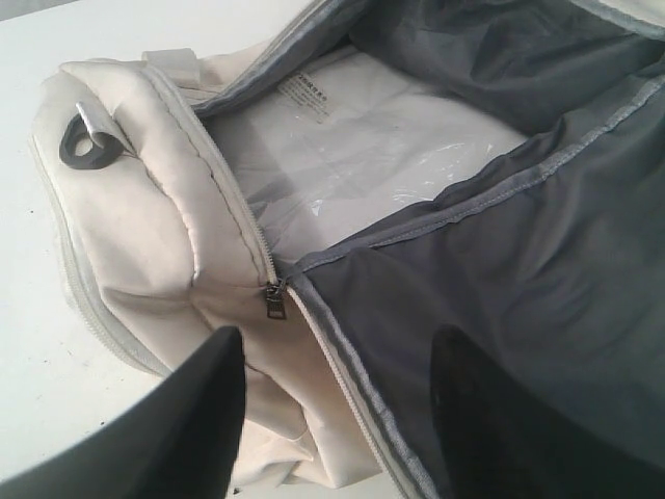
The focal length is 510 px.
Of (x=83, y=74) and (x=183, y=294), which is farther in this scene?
(x=83, y=74)

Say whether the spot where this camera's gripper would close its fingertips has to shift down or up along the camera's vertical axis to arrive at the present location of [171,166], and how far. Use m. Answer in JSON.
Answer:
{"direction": "up", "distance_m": 0.061}

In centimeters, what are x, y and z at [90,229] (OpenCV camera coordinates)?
(-11.2, 0.1, 24.1)

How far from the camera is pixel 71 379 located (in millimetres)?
382

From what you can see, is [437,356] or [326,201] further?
[326,201]

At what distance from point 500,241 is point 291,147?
188 millimetres

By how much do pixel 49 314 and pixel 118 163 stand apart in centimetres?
22.7

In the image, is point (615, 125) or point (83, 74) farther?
point (615, 125)

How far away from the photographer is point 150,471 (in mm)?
65

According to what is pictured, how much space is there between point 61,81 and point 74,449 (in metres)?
0.29

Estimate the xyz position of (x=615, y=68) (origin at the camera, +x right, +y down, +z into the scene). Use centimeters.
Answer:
(22.5, -12.5, 40.8)

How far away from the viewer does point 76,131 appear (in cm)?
27.2

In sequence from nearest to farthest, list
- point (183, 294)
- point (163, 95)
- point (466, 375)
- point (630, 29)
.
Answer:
point (466, 375) → point (183, 294) → point (163, 95) → point (630, 29)

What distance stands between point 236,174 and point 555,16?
0.30 m

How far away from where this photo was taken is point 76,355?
0.39 metres

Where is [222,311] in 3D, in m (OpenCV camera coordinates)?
(-0.055, 0.043, 0.260)

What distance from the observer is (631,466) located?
2.60 inches

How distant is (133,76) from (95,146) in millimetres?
55

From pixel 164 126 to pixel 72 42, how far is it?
49.0 centimetres

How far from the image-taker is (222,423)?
9.8cm

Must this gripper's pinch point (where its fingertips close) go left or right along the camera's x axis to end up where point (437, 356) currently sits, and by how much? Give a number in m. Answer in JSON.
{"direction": "right", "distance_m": 0.021}

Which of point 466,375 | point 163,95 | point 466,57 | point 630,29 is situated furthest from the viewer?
point 466,57

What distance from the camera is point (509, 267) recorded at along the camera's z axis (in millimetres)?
373

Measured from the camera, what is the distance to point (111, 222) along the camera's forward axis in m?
0.24

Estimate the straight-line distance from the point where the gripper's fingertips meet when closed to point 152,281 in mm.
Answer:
137

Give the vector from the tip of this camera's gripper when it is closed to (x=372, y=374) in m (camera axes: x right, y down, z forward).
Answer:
(0.019, 0.044, 0.142)

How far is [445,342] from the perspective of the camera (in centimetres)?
10.7
